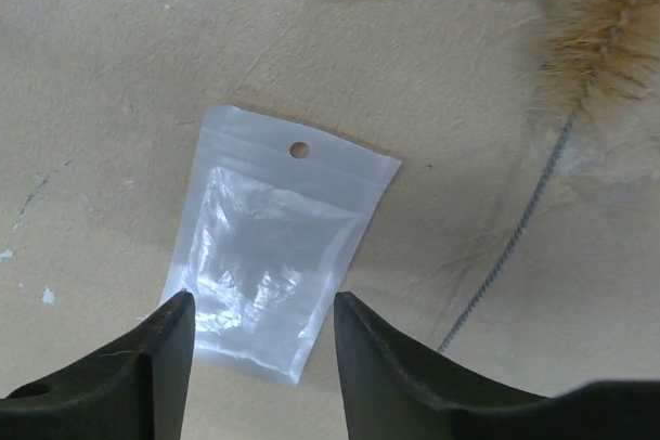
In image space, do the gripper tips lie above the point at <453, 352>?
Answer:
yes
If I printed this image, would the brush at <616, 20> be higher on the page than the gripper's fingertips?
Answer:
yes
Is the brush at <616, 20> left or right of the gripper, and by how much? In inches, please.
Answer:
3.7 in to the right
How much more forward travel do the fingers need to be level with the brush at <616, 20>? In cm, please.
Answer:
4.3 cm
